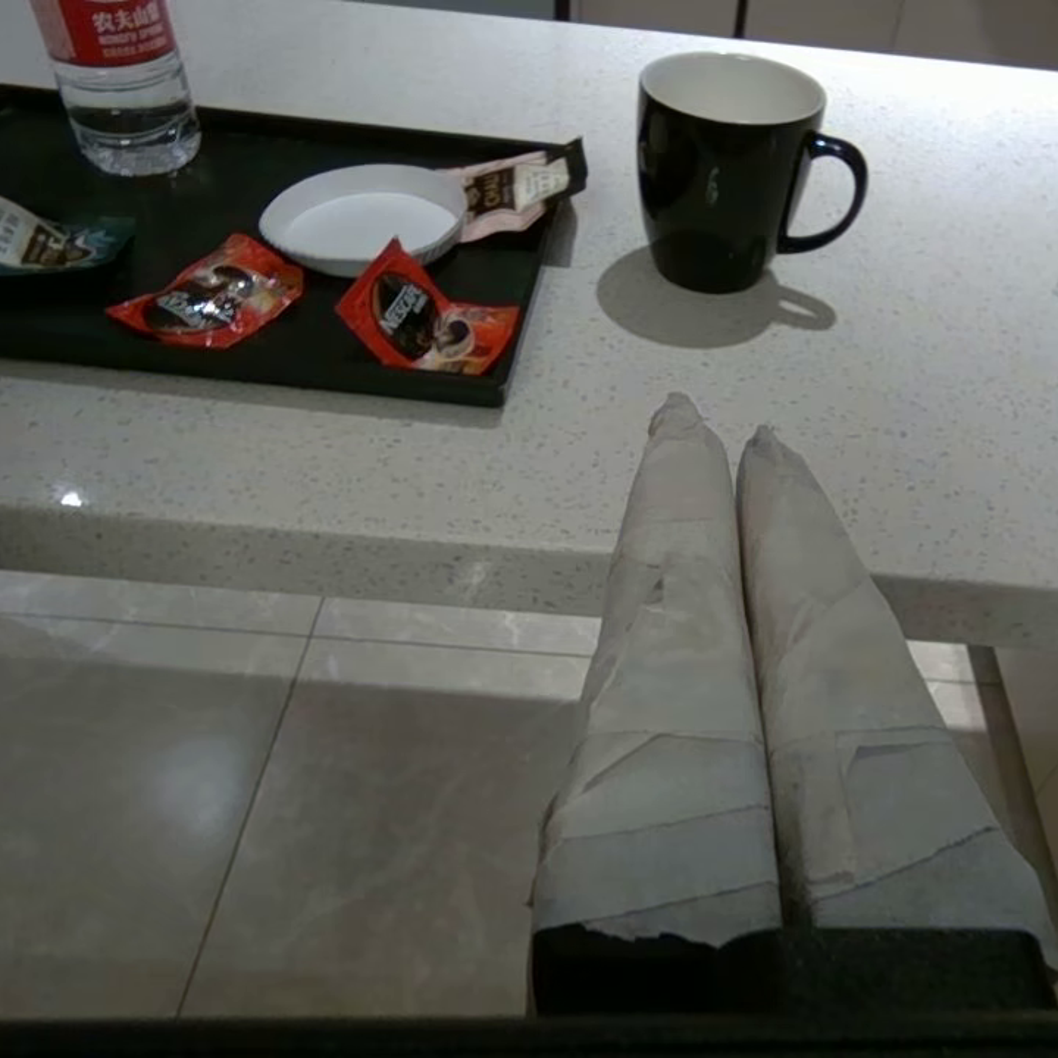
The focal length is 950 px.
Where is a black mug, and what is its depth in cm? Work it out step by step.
Pixel: (726, 178)
Endpoints: (745, 54), (755, 282)
Span in pixels = √((755 - 745)² + (282 - 54)²) = 228 px
True span ≈ 10.9 cm
Depth = focal length × true span / span in pixels = 950 × 10.9 / 228 = 45.4 cm
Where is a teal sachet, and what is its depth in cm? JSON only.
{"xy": [21, 237], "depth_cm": 43.9}
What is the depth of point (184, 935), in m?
1.04
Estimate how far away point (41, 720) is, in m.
1.19
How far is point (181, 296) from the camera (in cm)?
42.6
